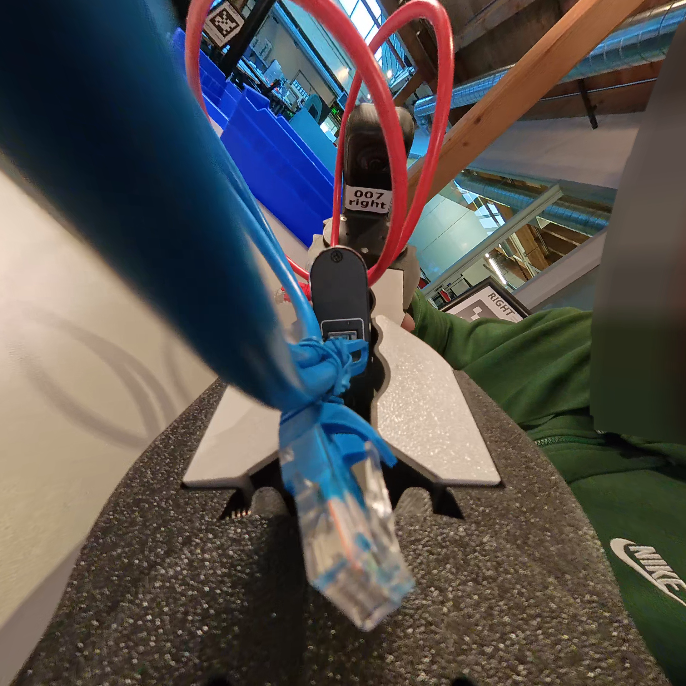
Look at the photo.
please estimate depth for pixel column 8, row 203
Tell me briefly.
Close to 147 mm.
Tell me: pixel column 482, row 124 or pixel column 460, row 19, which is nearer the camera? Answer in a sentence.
Pixel column 482, row 124 is closer.
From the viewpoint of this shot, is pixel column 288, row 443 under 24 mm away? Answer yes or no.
no
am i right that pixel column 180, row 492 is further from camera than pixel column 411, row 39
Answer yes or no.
no
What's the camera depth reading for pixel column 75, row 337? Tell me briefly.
Roughly 132 mm from the viewpoint.
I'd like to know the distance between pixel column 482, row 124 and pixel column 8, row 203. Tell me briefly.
Somewhere around 1966 mm.
